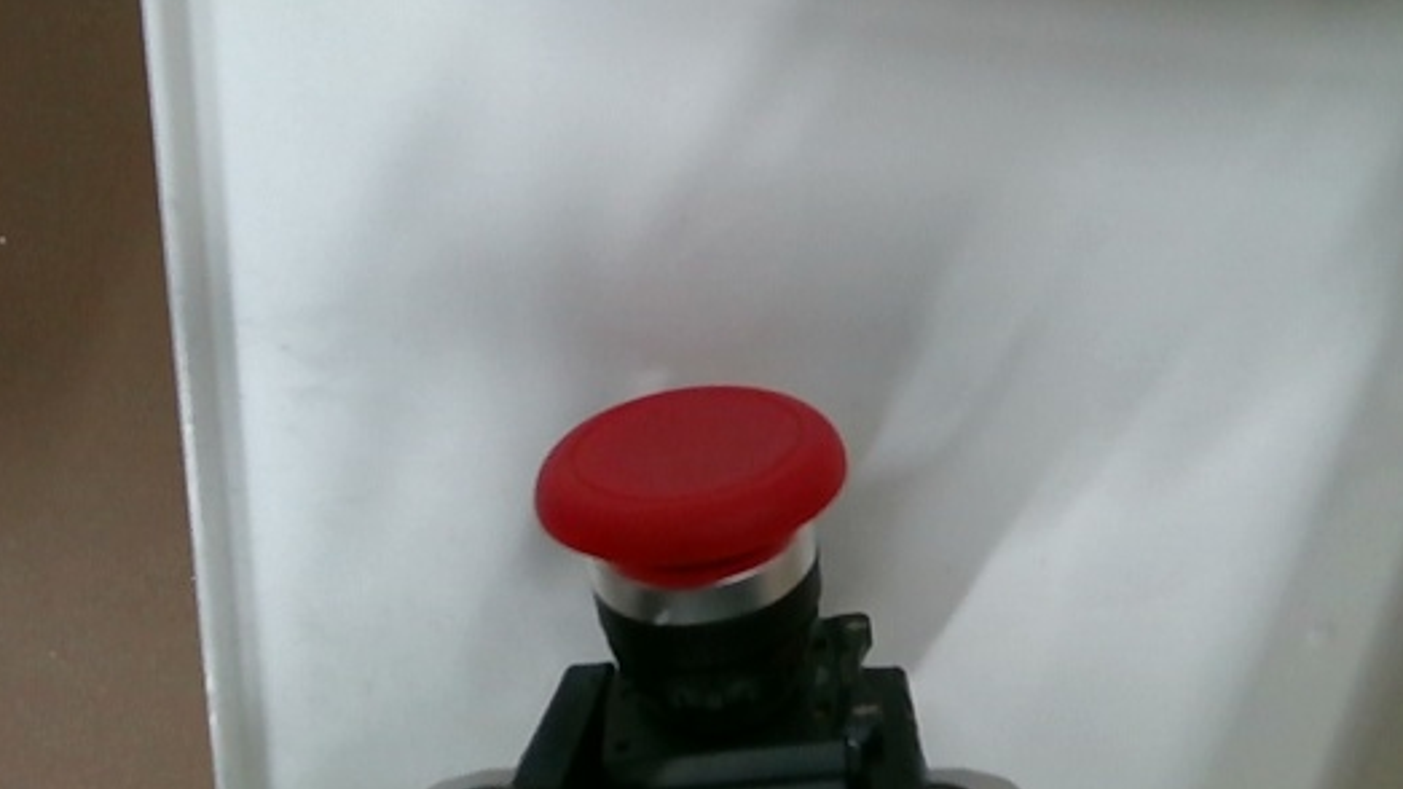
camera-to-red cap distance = 5 inches
